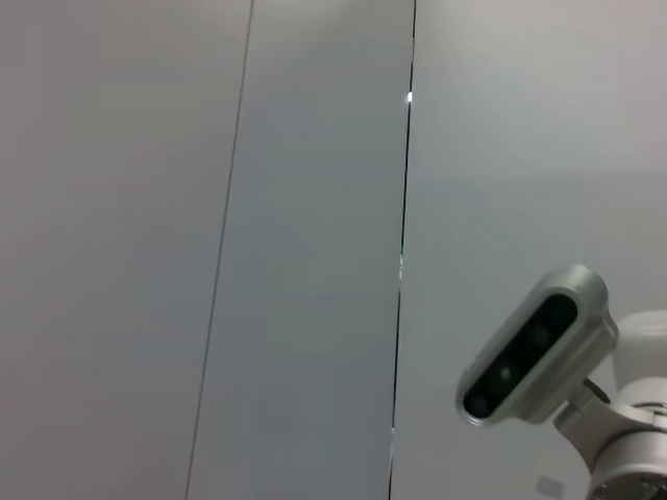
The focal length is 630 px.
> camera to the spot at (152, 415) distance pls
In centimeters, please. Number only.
47.9
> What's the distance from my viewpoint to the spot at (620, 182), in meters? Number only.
0.802
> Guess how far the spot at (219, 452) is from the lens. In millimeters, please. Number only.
549
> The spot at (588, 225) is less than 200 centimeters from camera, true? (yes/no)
Yes
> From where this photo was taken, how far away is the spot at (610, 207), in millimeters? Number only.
804
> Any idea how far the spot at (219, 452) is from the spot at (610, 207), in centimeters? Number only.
56.4
